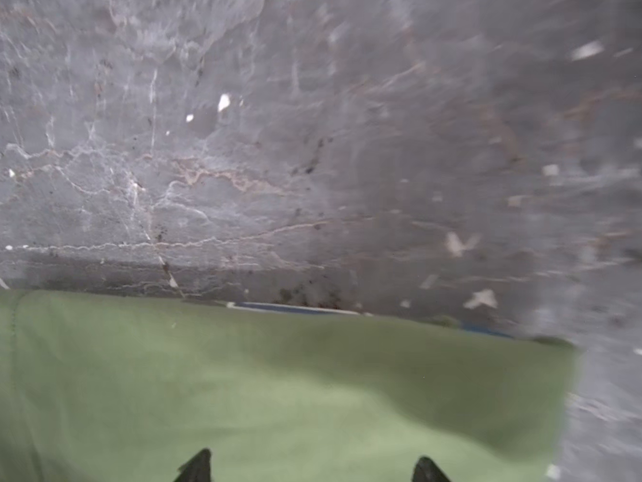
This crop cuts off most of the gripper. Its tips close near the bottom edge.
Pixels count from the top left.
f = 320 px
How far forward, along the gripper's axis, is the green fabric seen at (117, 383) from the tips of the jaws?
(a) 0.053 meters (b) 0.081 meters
a
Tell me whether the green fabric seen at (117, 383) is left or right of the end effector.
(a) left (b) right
a
